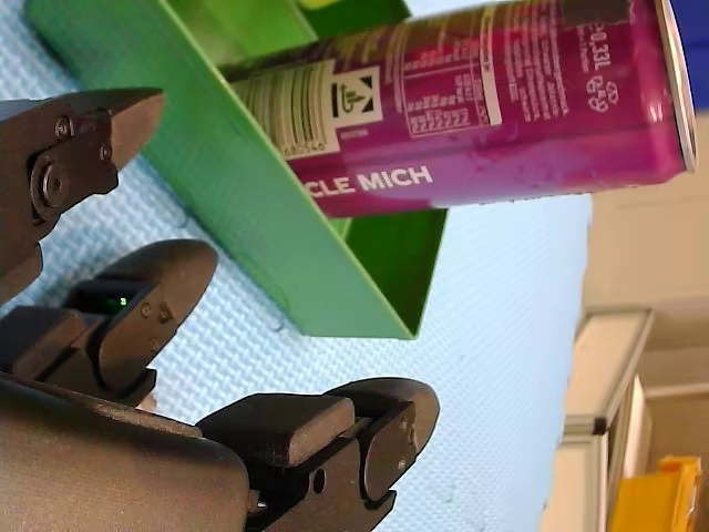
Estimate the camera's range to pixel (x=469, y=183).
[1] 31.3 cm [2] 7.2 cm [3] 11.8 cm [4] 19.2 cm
[4]
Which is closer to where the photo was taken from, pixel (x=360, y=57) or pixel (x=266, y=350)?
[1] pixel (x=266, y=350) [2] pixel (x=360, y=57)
[2]
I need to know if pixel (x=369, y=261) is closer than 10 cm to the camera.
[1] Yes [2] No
[2]
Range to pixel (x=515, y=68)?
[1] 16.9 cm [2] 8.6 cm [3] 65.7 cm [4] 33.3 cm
[1]
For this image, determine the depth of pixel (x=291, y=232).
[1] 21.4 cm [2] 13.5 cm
[1]
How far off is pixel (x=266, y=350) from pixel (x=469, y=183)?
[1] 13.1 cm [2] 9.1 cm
[2]
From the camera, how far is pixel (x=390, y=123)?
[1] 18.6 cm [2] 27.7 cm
[1]
